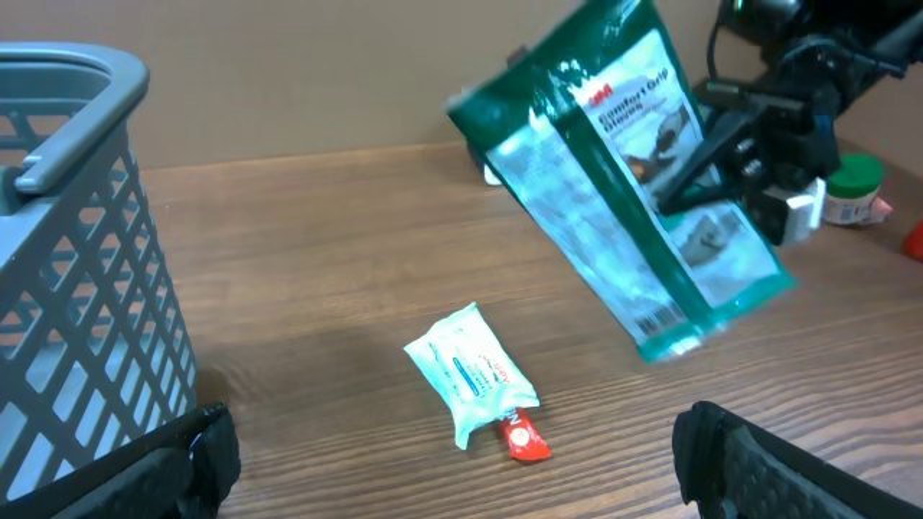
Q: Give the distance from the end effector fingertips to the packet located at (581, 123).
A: 25.3 cm
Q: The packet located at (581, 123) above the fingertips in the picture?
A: yes
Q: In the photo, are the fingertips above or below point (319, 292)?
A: below
